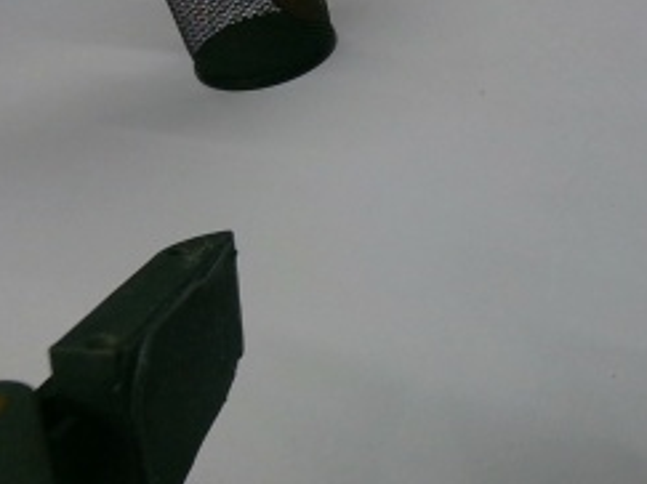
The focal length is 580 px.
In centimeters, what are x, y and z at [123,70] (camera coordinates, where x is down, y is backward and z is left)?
(-10.3, -36.6, 11.8)

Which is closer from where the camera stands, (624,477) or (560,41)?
(624,477)

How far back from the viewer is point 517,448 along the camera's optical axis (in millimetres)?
145

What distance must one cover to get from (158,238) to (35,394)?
177 mm

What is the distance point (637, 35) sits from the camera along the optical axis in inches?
10.63

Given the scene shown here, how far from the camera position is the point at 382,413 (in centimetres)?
16.3

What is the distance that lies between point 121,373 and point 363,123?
216mm

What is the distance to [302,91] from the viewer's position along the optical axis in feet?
0.99

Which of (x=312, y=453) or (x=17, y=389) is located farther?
(x=312, y=453)

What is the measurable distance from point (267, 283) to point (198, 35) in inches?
6.21

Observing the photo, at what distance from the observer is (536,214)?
0.20 metres

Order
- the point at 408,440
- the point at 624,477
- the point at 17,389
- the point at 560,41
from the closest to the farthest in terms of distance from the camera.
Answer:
the point at 17,389, the point at 624,477, the point at 408,440, the point at 560,41

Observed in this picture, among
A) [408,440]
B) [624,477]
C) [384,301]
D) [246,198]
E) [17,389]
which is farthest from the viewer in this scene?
[246,198]

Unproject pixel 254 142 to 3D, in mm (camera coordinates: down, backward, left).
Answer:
(-47, -277, 31)

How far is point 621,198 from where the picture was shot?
19.6 centimetres

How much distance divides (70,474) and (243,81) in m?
0.27

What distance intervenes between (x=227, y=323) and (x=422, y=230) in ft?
0.42

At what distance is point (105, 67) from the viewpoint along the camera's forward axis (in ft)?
1.23

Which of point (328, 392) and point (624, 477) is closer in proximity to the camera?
point (624, 477)

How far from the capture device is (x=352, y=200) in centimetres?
23.1

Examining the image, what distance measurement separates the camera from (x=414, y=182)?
23.0 centimetres

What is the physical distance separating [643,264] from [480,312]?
2.19 inches

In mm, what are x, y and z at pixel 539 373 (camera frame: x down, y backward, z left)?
(38, -158, -61)
